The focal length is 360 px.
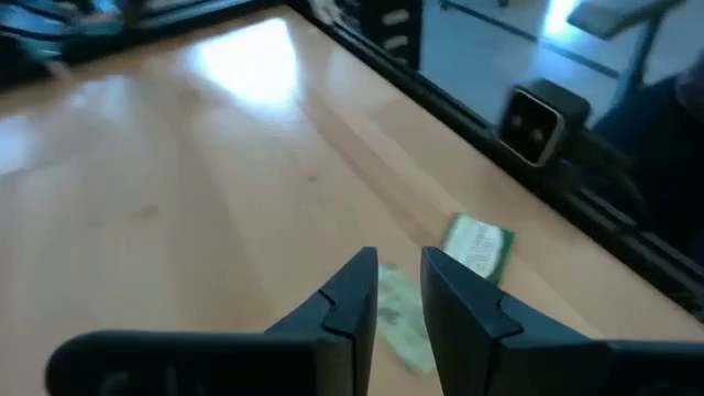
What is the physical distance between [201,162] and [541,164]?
267 millimetres

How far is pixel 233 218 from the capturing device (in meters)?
0.258

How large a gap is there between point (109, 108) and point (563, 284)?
1.456ft

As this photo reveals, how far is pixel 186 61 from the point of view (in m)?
0.437

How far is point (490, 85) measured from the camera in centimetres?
194.8

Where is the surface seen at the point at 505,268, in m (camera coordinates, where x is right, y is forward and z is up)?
(0.091, 0.215, -0.041)

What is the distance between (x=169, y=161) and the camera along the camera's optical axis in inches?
12.10

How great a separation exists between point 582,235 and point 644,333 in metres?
0.063

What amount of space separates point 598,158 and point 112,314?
0.321 metres

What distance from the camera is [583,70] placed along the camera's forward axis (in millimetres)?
1974

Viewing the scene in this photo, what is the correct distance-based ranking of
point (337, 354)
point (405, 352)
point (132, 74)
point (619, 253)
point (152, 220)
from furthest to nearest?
1. point (132, 74)
2. point (152, 220)
3. point (619, 253)
4. point (405, 352)
5. point (337, 354)

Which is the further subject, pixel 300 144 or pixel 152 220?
pixel 300 144

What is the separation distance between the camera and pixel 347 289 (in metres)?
0.074

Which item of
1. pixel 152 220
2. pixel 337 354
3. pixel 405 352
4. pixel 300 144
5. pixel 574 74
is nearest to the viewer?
pixel 337 354

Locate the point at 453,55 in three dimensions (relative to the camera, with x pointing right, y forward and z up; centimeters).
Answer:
(61.6, 221.2, 91.3)

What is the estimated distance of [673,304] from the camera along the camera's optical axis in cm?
19.3

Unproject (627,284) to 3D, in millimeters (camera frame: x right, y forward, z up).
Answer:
(156, 202, -47)

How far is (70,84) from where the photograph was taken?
41.9 centimetres

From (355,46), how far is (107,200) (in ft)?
0.992

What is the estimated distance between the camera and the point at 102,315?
0.702 feet

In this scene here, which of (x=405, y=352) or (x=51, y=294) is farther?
(x=51, y=294)

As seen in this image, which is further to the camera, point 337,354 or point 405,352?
point 405,352

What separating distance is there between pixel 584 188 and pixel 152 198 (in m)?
0.319
